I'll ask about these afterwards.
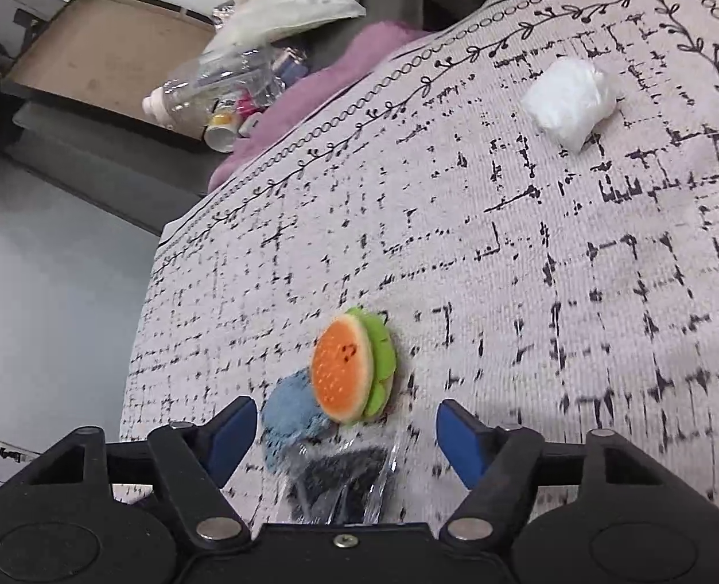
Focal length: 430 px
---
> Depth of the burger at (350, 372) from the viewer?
Looks like 8.2 inches.
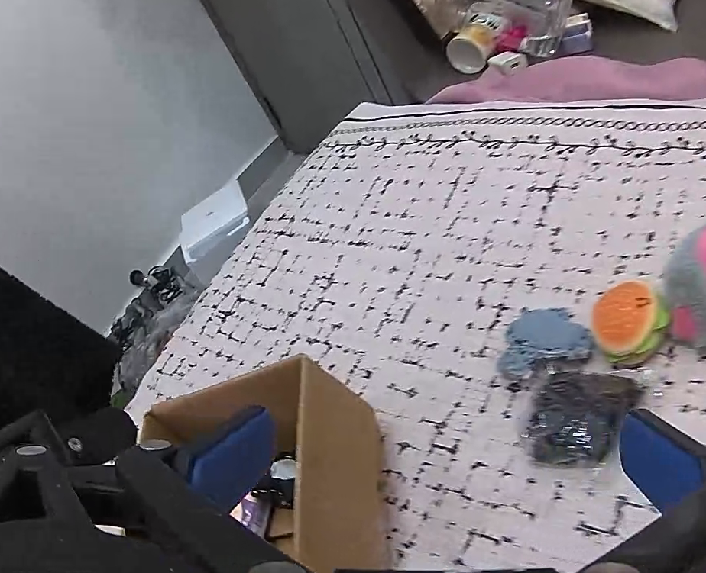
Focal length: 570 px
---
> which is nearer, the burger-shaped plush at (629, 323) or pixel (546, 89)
The burger-shaped plush at (629, 323) is in front.
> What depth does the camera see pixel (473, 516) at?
12.7 inches, roughly.
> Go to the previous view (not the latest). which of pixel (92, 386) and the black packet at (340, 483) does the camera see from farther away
Pixel (92, 386), by depth.
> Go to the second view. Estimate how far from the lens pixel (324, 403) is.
Close to 13.3 inches.
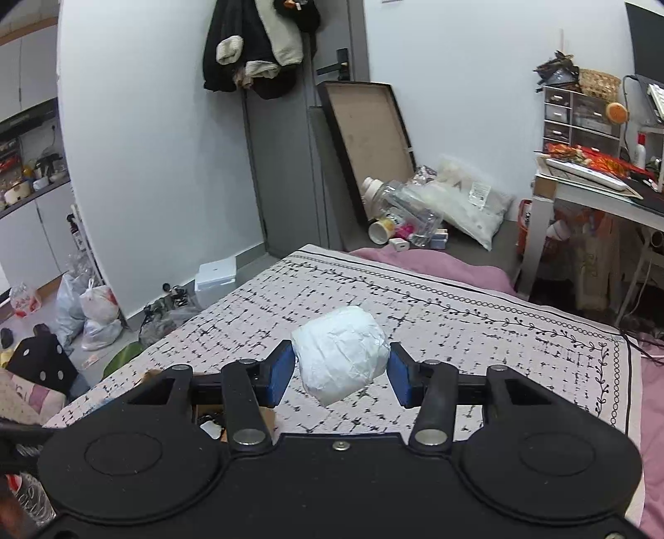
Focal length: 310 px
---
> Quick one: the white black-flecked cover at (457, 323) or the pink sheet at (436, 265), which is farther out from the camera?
Probably the pink sheet.
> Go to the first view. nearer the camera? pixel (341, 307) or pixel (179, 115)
Pixel (341, 307) is closest.
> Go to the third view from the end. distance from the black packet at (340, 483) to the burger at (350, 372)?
Straight line: 2.2 inches.
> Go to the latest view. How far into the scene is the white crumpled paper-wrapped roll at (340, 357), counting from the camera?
Its depth is about 4.9 inches.
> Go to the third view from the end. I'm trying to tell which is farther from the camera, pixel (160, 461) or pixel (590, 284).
That would be pixel (590, 284).
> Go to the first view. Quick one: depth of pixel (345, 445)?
Pixel (345, 445) sits about 8.8 inches away.
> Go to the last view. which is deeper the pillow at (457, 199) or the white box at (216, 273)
Farther: the white box
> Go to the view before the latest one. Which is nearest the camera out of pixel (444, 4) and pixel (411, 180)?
Pixel (411, 180).
